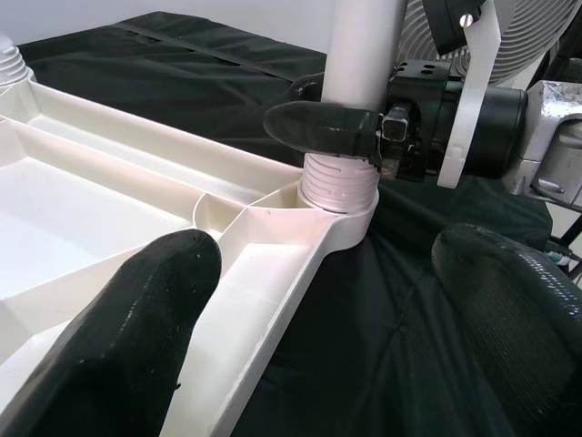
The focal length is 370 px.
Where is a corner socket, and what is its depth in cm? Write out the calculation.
Position in the image: (338, 188)
Edge pixels: (301, 180), (376, 189)
Size in the image = √((376 - 301)² + (189 - 180)²) = 76 px
Real size ≈ 4.7 cm
Distance from the camera = focal length × real size / size in the image = 370 × 4.7 / 76 = 22.9 cm
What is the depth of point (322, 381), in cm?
19.2
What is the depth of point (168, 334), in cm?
6.9
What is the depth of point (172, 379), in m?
0.073
